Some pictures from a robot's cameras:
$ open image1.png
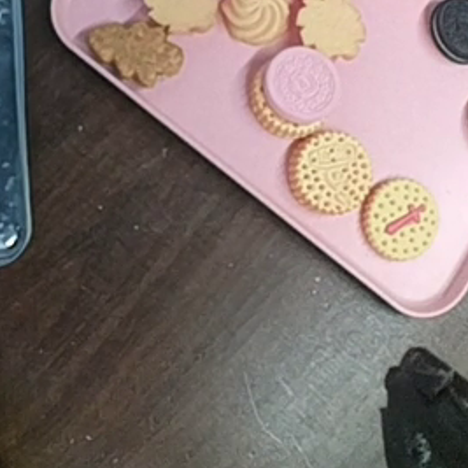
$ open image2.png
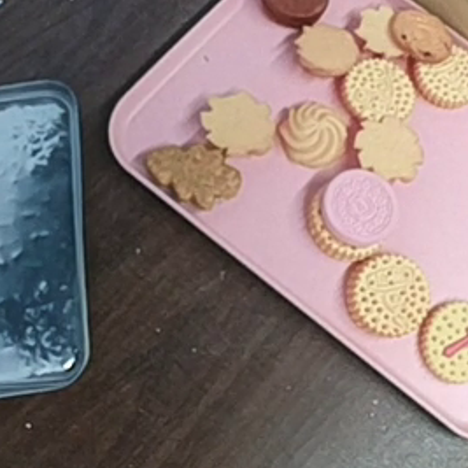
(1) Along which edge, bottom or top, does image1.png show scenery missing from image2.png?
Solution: bottom
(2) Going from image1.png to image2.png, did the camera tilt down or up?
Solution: up
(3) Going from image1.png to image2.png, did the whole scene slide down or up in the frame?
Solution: down
